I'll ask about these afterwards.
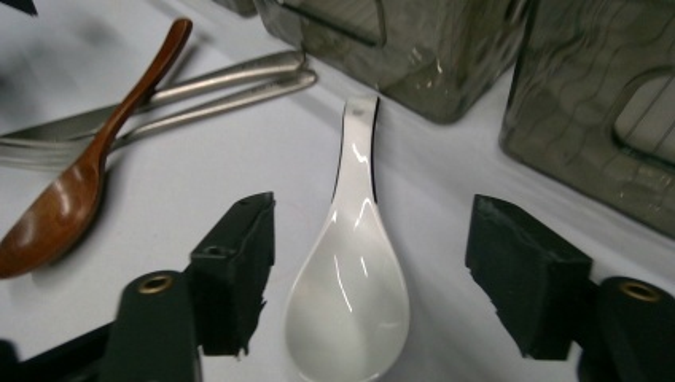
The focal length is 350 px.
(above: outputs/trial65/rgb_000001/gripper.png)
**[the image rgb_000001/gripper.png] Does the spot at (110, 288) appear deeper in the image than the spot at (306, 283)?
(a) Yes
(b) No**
a

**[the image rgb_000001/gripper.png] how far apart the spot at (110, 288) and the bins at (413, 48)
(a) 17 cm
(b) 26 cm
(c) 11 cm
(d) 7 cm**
a

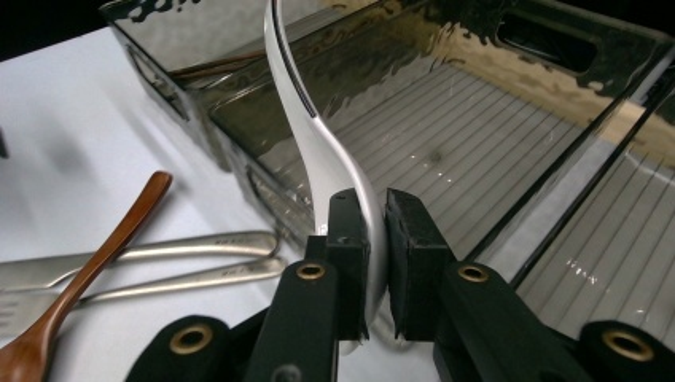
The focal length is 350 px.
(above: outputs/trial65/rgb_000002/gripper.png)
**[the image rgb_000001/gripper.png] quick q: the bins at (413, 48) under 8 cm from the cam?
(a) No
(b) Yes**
a

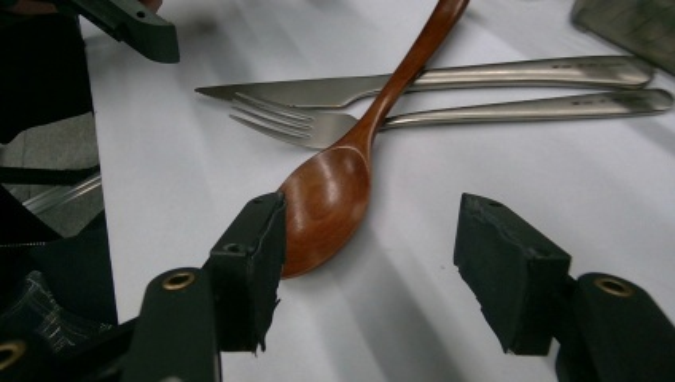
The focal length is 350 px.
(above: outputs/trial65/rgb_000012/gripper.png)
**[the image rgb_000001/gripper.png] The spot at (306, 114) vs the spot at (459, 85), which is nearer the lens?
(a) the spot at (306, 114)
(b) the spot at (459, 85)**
b

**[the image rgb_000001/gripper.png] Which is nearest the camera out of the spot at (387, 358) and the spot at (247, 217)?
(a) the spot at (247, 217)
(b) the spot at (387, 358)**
a

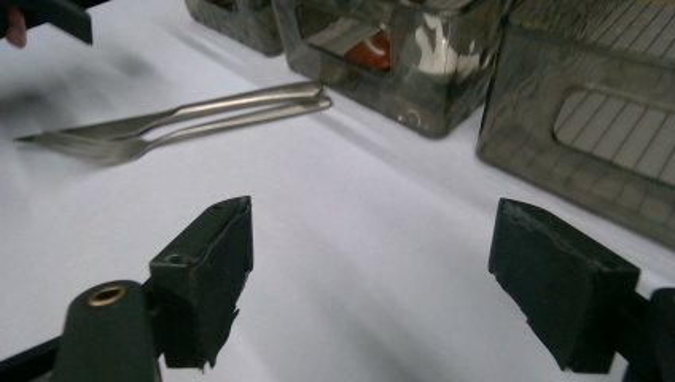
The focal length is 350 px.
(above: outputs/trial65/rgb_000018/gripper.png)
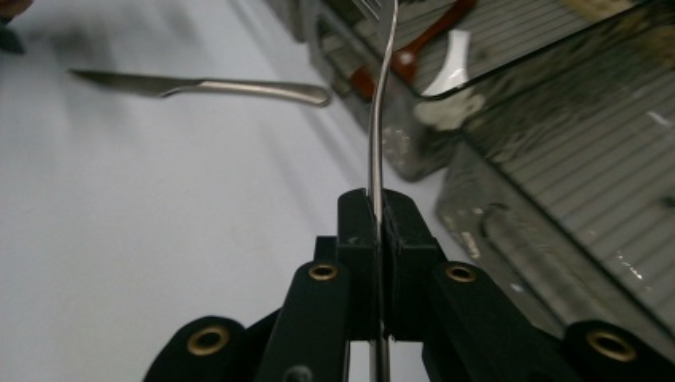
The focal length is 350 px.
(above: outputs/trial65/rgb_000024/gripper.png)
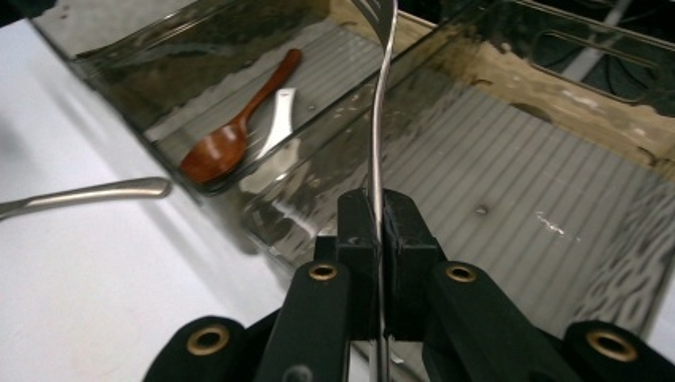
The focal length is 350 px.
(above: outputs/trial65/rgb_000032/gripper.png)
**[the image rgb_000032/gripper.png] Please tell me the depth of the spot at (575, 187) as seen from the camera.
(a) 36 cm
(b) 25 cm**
b

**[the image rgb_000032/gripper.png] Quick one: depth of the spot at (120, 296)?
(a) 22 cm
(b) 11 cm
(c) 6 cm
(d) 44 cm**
a

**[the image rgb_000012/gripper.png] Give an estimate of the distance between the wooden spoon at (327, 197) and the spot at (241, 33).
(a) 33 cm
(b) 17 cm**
b

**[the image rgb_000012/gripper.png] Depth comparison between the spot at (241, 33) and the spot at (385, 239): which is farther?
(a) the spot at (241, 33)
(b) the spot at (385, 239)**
a

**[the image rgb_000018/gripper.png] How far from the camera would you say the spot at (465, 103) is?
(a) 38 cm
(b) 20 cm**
b

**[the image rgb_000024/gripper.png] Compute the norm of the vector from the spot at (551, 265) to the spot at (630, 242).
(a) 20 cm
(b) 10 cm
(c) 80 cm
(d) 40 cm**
b

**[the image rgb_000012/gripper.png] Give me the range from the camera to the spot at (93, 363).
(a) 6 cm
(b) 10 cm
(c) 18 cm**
a

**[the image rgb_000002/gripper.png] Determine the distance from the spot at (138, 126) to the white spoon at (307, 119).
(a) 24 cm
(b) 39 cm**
a

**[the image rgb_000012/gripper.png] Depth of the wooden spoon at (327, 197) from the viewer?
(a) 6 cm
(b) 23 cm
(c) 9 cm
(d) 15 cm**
d

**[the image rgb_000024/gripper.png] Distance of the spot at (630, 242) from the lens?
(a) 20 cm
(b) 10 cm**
a

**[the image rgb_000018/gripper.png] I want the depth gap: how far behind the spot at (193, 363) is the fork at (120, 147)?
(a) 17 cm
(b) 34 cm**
a

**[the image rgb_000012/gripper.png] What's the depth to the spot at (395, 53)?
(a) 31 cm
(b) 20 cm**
b

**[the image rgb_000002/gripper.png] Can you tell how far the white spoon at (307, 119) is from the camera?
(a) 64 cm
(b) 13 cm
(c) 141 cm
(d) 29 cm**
b

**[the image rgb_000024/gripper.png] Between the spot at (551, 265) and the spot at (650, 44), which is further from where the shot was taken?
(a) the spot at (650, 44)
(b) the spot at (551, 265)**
a

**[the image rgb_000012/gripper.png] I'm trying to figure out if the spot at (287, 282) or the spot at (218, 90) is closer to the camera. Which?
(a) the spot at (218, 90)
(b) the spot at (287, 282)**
b

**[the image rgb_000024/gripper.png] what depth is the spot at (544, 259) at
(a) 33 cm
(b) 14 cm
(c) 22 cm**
b

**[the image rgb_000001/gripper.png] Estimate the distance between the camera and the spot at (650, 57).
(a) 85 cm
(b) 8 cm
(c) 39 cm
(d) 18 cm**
b

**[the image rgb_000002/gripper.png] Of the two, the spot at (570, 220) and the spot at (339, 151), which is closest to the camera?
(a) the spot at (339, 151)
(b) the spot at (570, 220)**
a

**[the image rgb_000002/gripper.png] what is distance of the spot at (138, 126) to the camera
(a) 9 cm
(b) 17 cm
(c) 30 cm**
c

